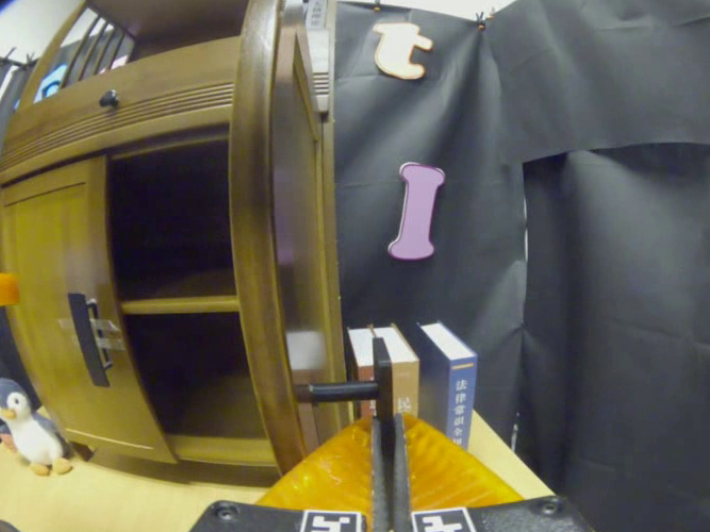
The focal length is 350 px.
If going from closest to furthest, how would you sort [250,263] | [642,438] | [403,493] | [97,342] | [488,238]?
[403,493], [250,263], [97,342], [642,438], [488,238]

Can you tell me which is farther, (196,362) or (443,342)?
(196,362)

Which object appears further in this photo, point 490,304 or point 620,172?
point 490,304

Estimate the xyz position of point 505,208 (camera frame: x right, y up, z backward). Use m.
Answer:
(0.497, 0.226, -1.051)

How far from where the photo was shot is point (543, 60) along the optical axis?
68.5 centimetres

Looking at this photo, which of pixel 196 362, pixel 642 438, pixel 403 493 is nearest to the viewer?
pixel 403 493

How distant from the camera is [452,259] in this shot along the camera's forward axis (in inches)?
42.51

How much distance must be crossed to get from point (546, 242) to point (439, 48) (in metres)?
0.841

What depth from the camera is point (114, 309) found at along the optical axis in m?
0.365

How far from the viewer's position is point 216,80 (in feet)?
1.079

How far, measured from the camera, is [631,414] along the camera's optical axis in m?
0.496

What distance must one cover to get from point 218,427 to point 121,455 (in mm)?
291

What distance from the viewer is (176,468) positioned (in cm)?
50.6

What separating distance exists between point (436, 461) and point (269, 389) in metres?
0.072

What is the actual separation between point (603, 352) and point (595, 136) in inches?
22.06

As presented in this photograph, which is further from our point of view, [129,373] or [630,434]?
[630,434]

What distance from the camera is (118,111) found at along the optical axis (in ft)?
1.051

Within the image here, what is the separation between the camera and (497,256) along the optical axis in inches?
42.41

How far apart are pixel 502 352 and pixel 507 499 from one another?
117.0cm

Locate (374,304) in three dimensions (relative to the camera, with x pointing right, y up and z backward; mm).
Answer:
(61, -141, -1091)

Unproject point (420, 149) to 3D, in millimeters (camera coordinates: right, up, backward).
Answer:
(199, 414, -997)

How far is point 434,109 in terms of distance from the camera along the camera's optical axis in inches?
38.40

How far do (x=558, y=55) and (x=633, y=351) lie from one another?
849 millimetres
